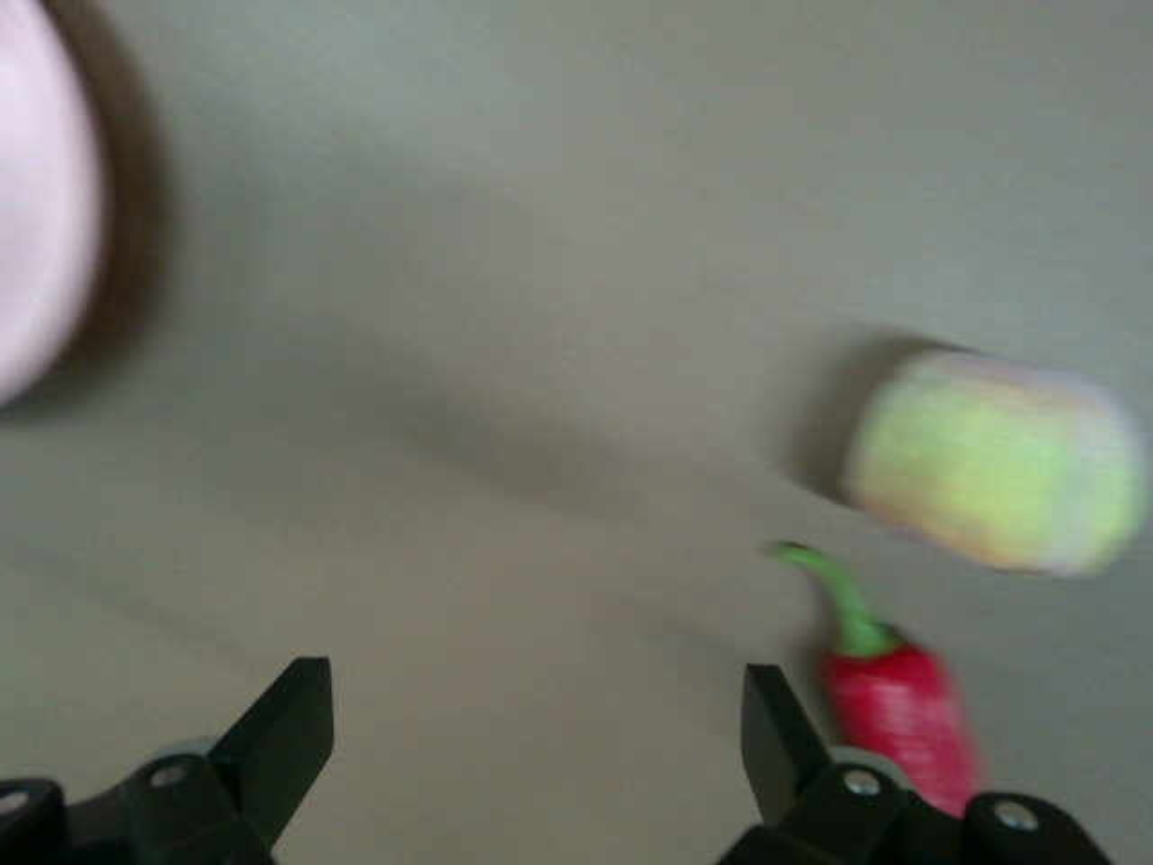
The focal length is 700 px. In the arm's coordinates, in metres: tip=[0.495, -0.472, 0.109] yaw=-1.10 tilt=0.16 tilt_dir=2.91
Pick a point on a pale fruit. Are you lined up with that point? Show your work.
Pale fruit: pixel (995, 462)
Going straight down, the gripper lands at: (585, 537)
Offset right in the picture: about 0.120 m
Offset up in the picture: about 0.047 m
Picture right, in the arm's axes = (cos(yaw), sin(yaw)) = (cos(-1.10), sin(-1.10)) = (0.454, -0.891)
Picture up, in the arm's axes = (-sin(yaw), cos(yaw)) = (0.891, 0.454)
Move = offset right * picture right + offset up * picture up = 0.120 * (0.454, -0.891) + 0.047 * (0.891, 0.454) = (0.096, -0.086) m
New position = tip + move = (0.495, -0.472) + (0.096, -0.086) = (0.591, -0.558) m
Distance to move = sqrt(0.096^2 + (-0.086)^2) = 0.129 m
Lined up (within 0.02 m)? 0.129 >= 0.02, so no
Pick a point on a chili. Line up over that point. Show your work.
Chili: pixel (901, 694)
Going straight down, the gripper lands at: (585, 537)
Offset right in the picture: about 0.115 m
Offset up in the picture: about -0.048 m
Picture right, in the arm's axes = (cos(yaw), sin(yaw)) = (cos(-1.10), sin(-1.10)) = (0.454, -0.891)
Picture up, in the arm's axes = (-sin(yaw), cos(yaw)) = (0.891, 0.454)
Move = offset right * picture right + offset up * picture up = 0.115 * (0.454, -0.891) + (-0.048) * (0.891, 0.454) = (0.009, -0.124) m
New position = tip + move = (0.495, -0.472) + (0.009, -0.124) = (0.504, -0.596) m
Distance to move = sqrt(0.009^2 + (-0.124)^2) = 0.124 m
Lined up before the move (within 0.02 m)? 0.124 >= 0.02, so no
